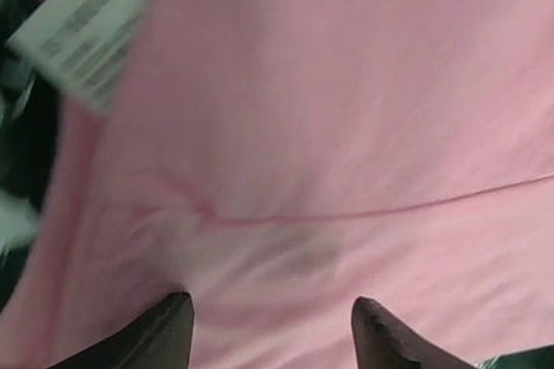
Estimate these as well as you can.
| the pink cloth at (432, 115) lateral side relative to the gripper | right |
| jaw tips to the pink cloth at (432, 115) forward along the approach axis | 4 centimeters |
